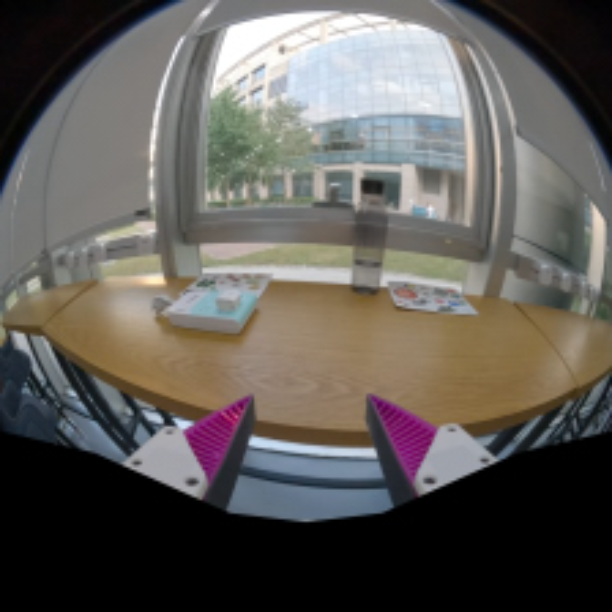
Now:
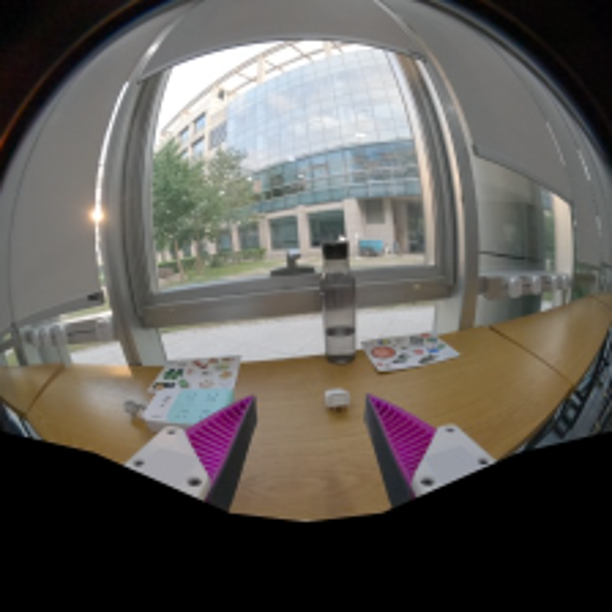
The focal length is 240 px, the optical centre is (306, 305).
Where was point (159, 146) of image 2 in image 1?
[216, 92]
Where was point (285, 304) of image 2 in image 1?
[321, 234]
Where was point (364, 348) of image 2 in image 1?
[389, 286]
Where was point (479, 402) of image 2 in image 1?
[485, 359]
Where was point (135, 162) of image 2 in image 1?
[192, 100]
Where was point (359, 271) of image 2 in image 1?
[393, 214]
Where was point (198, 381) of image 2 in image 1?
[227, 290]
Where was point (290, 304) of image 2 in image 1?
[327, 234]
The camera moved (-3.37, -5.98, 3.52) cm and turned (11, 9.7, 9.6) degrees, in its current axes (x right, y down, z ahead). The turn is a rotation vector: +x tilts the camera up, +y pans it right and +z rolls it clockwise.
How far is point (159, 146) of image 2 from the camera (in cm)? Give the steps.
Match in image 1: (216, 92)
Lens distortion: too large to triangulate
Depth by eye ≈ 49.0 cm
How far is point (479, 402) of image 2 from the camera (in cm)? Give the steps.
Match in image 1: (485, 359)
Lens distortion: too large to triangulate
Depth by eye ≈ 29.5 cm
